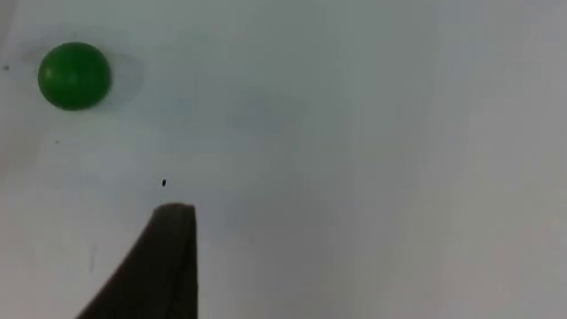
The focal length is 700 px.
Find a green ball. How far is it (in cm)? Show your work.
Pixel: (75, 77)
Edge pixels: (38, 76), (111, 76)
Size in the image = 111 - 38 = 73 px
True size ≈ 4.3 cm
Depth = focal length · true size / size in the image = 700 · 4.3 / 73 = 41.2 cm
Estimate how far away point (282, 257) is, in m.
0.41
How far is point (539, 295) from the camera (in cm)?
41.0
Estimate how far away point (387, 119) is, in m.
0.45
